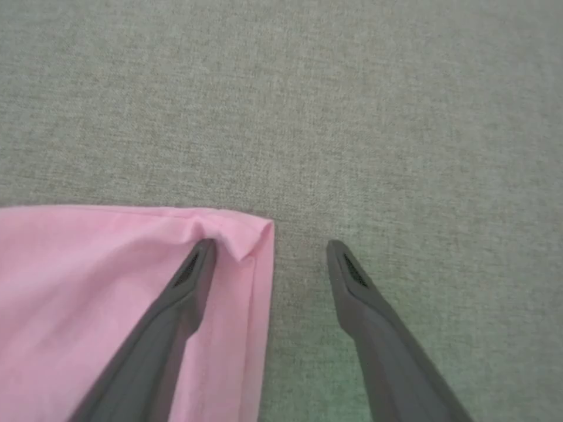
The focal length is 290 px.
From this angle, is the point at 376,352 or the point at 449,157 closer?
the point at 376,352

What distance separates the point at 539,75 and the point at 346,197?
0.141m

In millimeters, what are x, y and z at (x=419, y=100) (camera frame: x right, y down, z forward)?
(65, -53, 138)

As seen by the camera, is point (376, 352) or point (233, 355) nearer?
point (376, 352)

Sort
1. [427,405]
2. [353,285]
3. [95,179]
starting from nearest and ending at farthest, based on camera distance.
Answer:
[427,405] < [353,285] < [95,179]

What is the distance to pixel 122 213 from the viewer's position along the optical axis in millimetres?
103

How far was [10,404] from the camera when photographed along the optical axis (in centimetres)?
8.4

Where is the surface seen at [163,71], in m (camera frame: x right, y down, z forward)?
(-0.052, -0.061, 0.123)

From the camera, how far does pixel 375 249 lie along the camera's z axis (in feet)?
0.382

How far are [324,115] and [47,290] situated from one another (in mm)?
124

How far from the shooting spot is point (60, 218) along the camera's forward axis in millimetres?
99

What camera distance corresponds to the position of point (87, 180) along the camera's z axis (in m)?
0.106

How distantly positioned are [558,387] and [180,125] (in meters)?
0.190

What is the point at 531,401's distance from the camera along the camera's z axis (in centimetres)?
11.3

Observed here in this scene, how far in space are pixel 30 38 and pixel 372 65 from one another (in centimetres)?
15.7

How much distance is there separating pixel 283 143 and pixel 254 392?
94mm

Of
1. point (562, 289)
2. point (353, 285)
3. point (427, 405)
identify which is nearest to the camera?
point (427, 405)

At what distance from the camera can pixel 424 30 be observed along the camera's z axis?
0.151 meters

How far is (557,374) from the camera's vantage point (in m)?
0.117

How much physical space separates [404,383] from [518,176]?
0.419 feet

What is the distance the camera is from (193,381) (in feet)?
0.302

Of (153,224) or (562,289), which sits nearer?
(153,224)

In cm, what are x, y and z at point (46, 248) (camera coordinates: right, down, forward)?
(-8.2, 1.3, 9.6)
